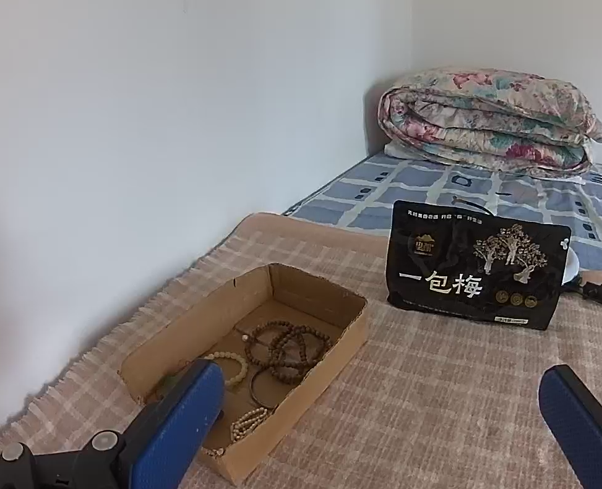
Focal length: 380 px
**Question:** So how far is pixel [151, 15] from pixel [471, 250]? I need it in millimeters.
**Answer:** roughly 569 millimeters

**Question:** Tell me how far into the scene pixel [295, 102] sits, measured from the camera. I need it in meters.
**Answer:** Depth: 0.853 meters.

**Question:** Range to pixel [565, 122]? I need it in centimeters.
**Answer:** Somewhere near 89.1 centimeters.

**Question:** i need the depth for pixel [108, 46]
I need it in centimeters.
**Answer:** Around 42.2 centimeters.

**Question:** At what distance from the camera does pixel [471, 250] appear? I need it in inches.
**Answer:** Somewhere near 17.8 inches.

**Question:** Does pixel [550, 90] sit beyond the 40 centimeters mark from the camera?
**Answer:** Yes.

